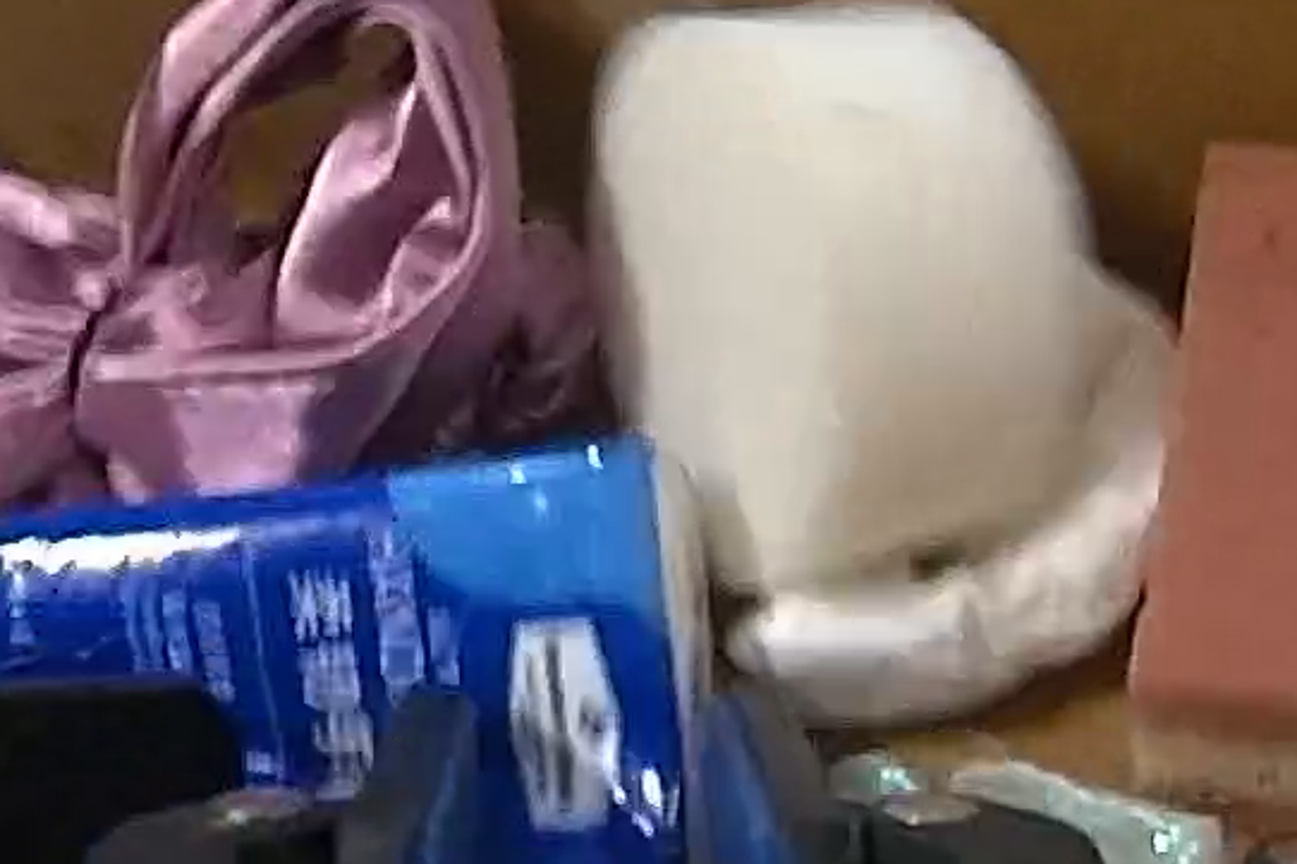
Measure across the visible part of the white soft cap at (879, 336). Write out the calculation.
Actual span ≈ 7.5 cm
Edge pixels: (733, 10), (1035, 680)
Apparent span = √((1035 − 733)² + (680 − 10)²) = 735 px
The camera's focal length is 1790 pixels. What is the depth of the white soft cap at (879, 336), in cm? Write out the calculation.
Distance = focal length × actual span / apparent span = 1790 × 7.5 / 735 = 18.3 cm
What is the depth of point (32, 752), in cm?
13.8
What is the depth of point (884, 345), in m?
0.165
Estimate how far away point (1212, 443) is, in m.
0.167
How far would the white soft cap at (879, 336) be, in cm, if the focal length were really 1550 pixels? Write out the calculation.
Distance = focal length × actual span / apparent span = 1550 × 7.5 / 735 = 15.8 cm
